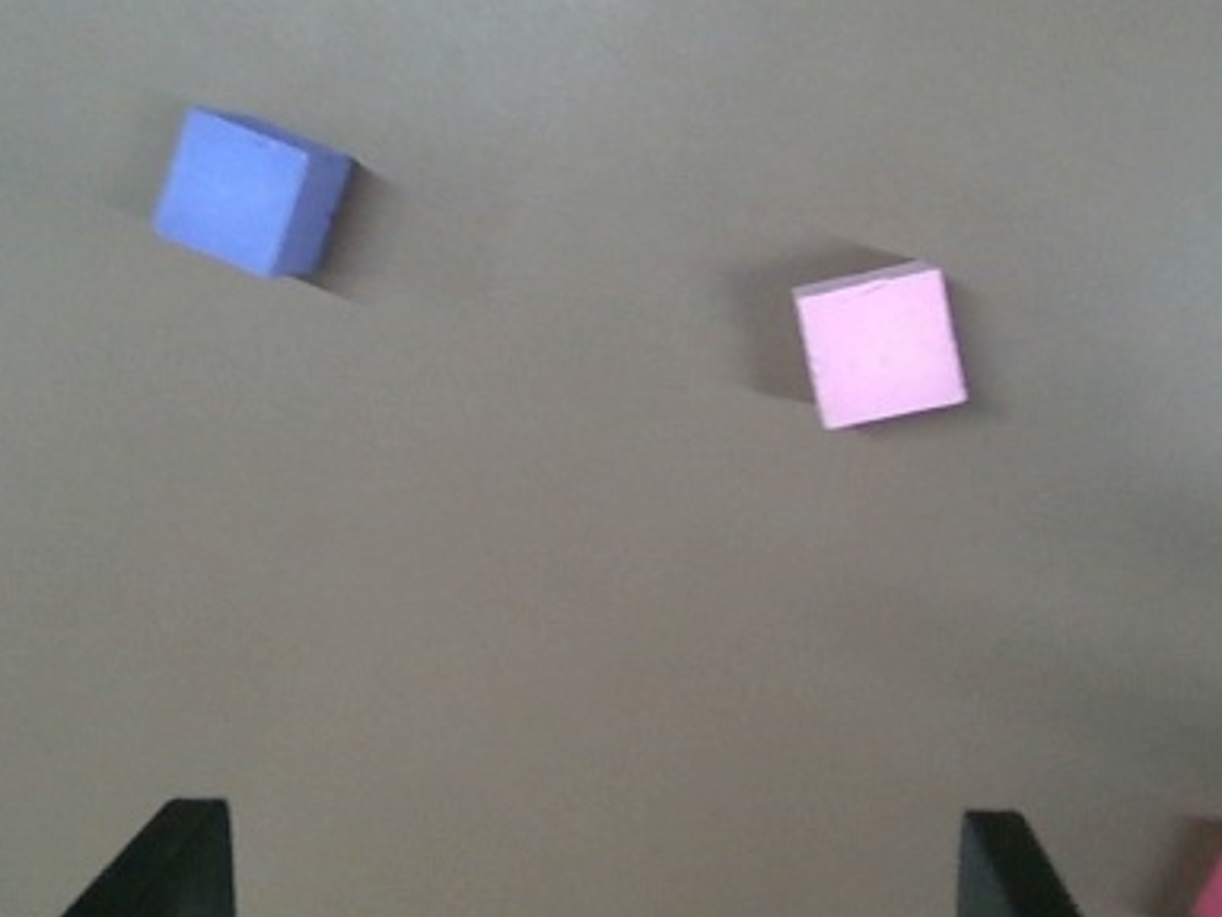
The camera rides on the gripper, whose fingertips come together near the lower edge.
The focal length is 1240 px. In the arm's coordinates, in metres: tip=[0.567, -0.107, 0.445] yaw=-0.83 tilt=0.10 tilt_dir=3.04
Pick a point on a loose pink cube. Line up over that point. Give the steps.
Loose pink cube: at (883, 342)
Spot straight below the gripper: (720, 395)
Offset right in the picture: about 0.074 m
Offset up in the picture: about 0.032 m
Picture right, in the arm's axes = (cos(yaw), sin(yaw)) = (cos(-0.83), sin(-0.83)) = (0.675, -0.738)
Picture up, in the arm's axes = (-sin(yaw), cos(yaw)) = (0.738, 0.675)
Move = offset right * picture right + offset up * picture up = 0.074 * (0.675, -0.738) + 0.032 * (0.738, 0.675) = (0.074, -0.033) m
New position = tip + move = (0.567, -0.107) + (0.074, -0.033) = (0.641, -0.140) m
Length of the move = sqrt(0.074^2 + (-0.033)^2) = 0.081 m
Lined up before the move (within 0.02 m)? 0.081 >= 0.02, so no
